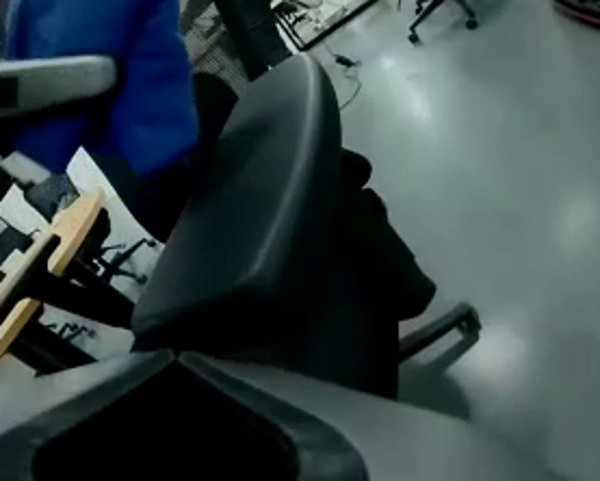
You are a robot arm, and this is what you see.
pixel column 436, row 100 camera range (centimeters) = 143.9
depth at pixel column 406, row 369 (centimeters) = 90.7
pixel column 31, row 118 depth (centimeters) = 14.0
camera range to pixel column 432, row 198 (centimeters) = 118.6
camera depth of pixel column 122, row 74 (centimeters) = 15.6
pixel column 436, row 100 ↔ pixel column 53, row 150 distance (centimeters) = 160.0
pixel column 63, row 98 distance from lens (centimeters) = 13.7
